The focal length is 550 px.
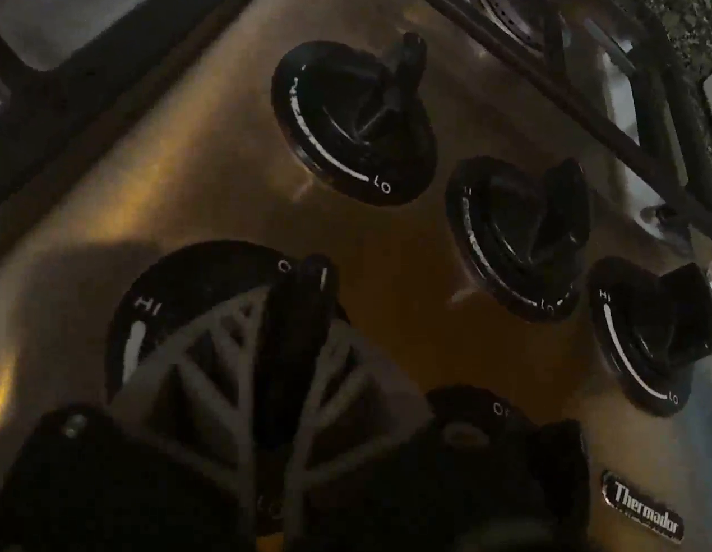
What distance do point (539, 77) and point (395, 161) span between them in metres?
0.100

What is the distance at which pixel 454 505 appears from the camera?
0.233 feet

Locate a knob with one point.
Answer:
[304,317]

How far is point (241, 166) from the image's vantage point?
155 millimetres

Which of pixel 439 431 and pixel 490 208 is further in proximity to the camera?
pixel 490 208

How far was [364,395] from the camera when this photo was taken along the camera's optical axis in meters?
0.097

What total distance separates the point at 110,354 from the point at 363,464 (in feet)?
0.209

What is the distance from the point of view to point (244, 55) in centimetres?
17.5

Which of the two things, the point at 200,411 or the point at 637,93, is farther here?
the point at 637,93

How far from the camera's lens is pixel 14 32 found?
0.147 meters

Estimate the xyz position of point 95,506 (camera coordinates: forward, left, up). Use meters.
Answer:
(0.065, 0.031, -0.029)

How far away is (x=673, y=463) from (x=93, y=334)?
0.217 m

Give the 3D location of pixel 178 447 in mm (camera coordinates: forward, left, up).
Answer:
(77, 24, -24)

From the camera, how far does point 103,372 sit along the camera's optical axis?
0.114 m

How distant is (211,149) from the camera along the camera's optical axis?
0.497 ft

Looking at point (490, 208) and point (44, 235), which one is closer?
point (44, 235)

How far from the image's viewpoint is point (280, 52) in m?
0.184

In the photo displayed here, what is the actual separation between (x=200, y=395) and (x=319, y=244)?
0.079m
